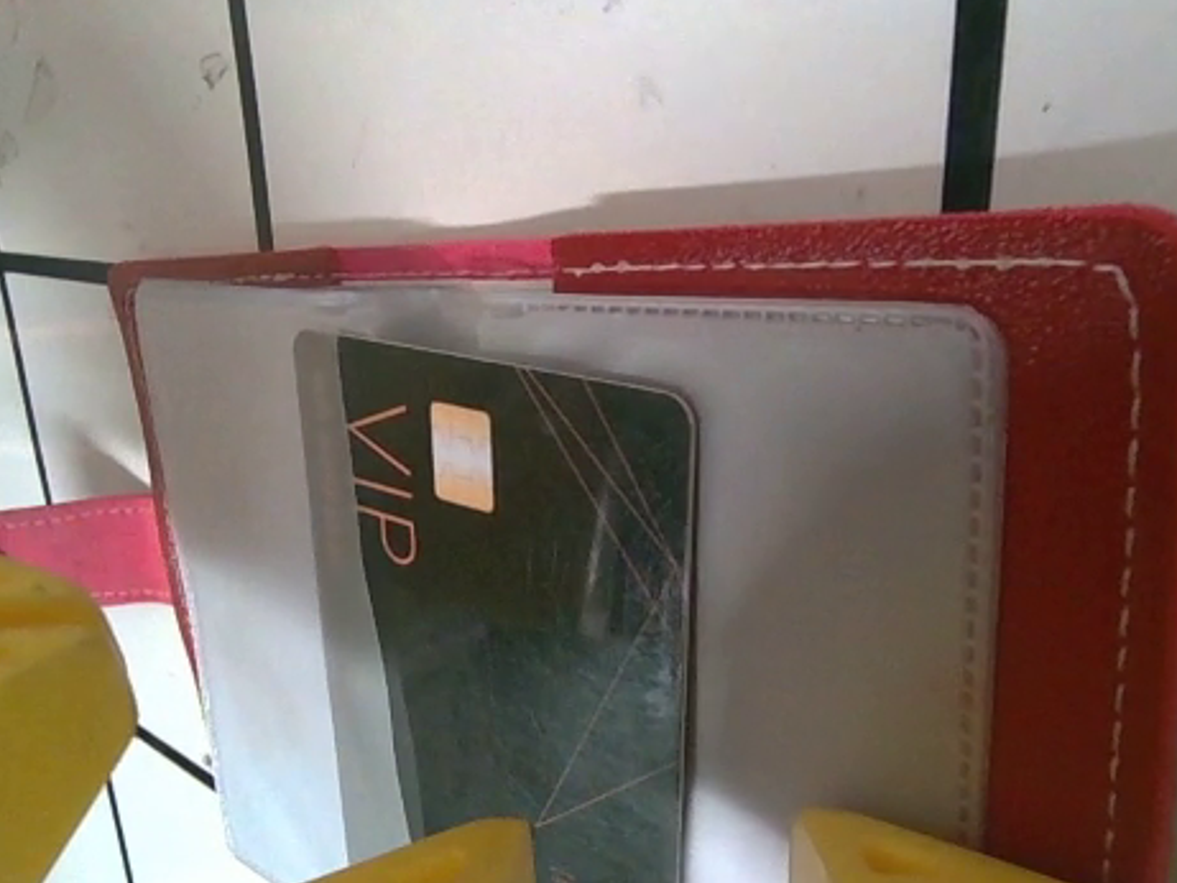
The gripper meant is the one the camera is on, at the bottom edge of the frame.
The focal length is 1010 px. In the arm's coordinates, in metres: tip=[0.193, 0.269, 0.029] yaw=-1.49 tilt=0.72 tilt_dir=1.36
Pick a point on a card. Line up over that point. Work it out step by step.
Card: pixel (522, 496)
Spot straight below the gripper: (711, 828)
Error right in the picture ≈ -0.022 m
Error up in the picture ≈ 0.031 m
Picture right, in the arm's axes = (cos(yaw), sin(yaw)) = (cos(-1.49), sin(-1.49)) = (0.081, -0.997)
Picture up, in the arm's axes = (-sin(yaw), cos(yaw)) = (0.997, 0.081)
Move = error right * picture right + error up * picture up = -0.022 * (0.081, -0.997) + 0.031 * (0.997, 0.081) = (0.029, 0.024) m
Target = tip + move = (0.193, 0.269) + (0.029, 0.024) = (0.222, 0.293) m
Length of the move = sqrt(0.029^2 + 0.024^2) = 0.038 m
Lined up already (within 0.02 m)? 0.038 >= 0.02, so no
